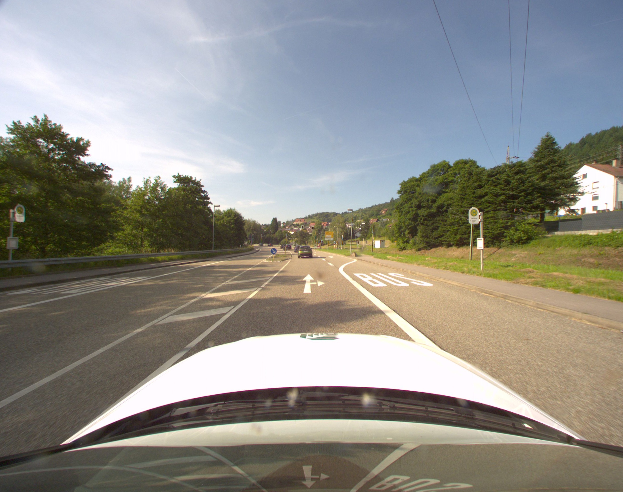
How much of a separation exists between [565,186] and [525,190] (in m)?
11.9

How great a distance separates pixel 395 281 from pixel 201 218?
3262 cm

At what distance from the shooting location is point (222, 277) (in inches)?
469

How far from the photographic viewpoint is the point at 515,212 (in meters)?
33.9

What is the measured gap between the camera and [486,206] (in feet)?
120

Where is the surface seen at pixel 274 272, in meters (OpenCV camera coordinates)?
(-2.48, 1.63, 13.95)

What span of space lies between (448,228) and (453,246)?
3488 millimetres

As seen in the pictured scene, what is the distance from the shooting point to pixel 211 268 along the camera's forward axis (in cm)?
1714

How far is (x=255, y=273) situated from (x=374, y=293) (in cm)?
771

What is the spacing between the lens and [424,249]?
165ft

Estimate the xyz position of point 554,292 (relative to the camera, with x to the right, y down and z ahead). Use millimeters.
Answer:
(7173, 1424, 7000)

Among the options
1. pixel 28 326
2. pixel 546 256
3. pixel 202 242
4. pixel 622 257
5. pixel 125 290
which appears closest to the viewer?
pixel 28 326

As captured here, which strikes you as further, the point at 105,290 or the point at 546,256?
the point at 546,256

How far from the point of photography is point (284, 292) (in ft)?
26.0

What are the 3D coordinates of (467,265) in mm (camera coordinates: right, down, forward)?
(8344, 1147, 12807)

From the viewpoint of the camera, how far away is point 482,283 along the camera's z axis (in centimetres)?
874

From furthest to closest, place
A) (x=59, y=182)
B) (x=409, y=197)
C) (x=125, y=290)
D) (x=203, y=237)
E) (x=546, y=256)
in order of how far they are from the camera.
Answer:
(x=409, y=197) > (x=203, y=237) > (x=546, y=256) > (x=59, y=182) > (x=125, y=290)

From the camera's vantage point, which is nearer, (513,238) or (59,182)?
(59,182)

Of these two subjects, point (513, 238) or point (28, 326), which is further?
point (513, 238)

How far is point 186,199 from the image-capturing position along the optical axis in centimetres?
3458

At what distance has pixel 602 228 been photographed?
82.0 ft

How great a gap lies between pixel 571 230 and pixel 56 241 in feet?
154

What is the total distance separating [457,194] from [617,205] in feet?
118
